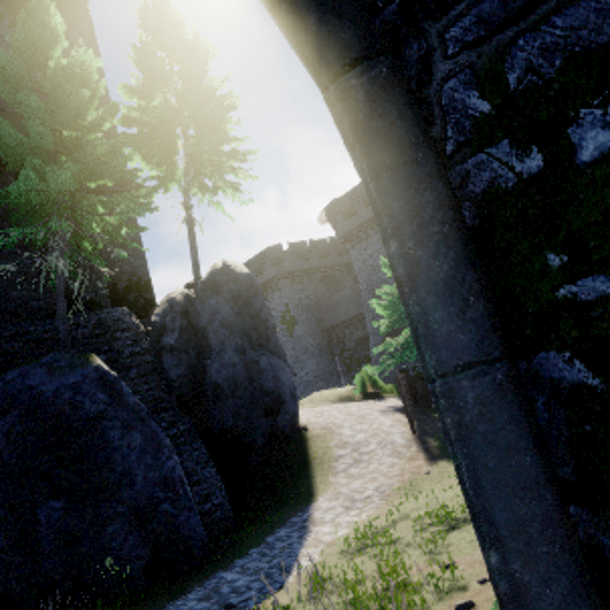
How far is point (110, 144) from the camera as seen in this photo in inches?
818

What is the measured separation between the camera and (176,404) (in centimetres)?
2262

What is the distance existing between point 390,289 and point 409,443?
888 cm

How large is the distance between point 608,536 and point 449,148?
1690mm

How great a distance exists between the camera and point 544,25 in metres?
2.31

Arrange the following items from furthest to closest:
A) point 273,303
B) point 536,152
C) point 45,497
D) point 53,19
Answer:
1. point 273,303
2. point 53,19
3. point 45,497
4. point 536,152

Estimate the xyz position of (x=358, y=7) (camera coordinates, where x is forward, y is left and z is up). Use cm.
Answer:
(283, -25, 139)

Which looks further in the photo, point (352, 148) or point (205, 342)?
point (205, 342)

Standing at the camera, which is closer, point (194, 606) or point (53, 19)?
point (194, 606)

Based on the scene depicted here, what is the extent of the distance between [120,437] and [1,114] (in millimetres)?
14616

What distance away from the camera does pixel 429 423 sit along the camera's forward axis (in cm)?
2501

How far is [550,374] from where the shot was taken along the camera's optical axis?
2.61 meters

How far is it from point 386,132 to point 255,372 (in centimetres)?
2135

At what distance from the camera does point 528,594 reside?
2.62 m

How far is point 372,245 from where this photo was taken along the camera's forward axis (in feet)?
164

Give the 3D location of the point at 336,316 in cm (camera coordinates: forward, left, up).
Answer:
(5947, -301, -66)

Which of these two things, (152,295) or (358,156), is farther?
(152,295)

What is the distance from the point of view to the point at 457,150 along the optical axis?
9.14ft

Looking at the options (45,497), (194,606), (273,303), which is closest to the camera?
(194,606)

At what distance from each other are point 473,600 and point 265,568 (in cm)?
698

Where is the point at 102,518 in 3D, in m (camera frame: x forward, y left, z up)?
(17.28, 5.01, -5.17)

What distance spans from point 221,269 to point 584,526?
21.5m

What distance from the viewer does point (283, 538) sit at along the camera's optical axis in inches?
706
